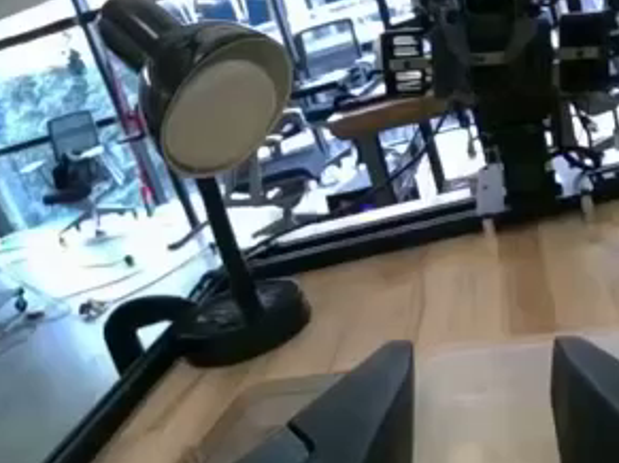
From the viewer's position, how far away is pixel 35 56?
4752 mm

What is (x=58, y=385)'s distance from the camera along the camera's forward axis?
10.297 ft

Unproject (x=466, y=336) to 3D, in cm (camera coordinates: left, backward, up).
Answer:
(-12.3, -52.4, -8.2)

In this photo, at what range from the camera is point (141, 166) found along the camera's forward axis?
4754 mm

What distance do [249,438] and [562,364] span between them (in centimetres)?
40.0

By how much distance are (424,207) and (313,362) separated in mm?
329

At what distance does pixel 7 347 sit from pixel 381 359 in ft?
13.633

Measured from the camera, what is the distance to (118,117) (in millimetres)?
4728

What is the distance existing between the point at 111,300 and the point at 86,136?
1.437m

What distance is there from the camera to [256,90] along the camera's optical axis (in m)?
0.549

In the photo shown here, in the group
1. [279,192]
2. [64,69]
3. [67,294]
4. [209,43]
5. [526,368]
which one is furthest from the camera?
[64,69]

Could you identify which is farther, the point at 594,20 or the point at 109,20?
the point at 109,20

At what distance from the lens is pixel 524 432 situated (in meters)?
0.379

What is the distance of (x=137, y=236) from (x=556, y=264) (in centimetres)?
430.4

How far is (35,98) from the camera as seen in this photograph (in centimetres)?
481.0

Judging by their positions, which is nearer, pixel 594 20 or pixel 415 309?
pixel 594 20

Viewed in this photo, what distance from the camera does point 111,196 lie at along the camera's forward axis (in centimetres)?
485.7

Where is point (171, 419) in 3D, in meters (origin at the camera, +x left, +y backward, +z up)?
(0.107, -0.565, -0.149)

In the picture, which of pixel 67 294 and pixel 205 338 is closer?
pixel 205 338

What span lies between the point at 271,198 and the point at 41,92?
1.938 metres

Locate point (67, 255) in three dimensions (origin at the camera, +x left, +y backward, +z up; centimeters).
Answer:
(154.0, -476.7, -16.4)

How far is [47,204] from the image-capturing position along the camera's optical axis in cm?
491.3

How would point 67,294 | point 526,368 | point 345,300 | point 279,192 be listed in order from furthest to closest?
point 67,294 > point 279,192 > point 345,300 > point 526,368
